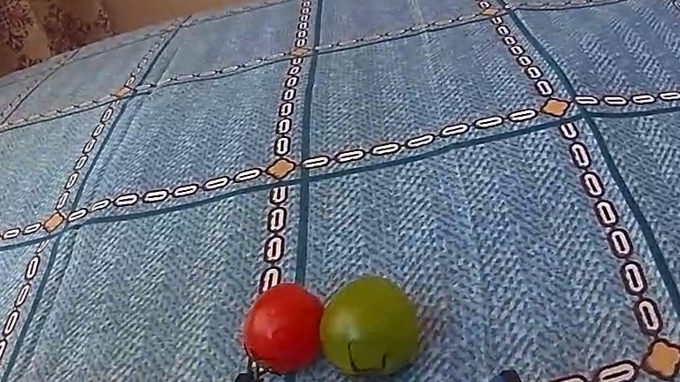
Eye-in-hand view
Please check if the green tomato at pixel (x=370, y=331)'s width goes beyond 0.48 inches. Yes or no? yes
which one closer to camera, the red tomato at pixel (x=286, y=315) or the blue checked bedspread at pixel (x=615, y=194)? the red tomato
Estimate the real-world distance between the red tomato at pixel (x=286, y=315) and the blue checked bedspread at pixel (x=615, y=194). 5.0 inches
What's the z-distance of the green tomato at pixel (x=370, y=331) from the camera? 5.8 inches
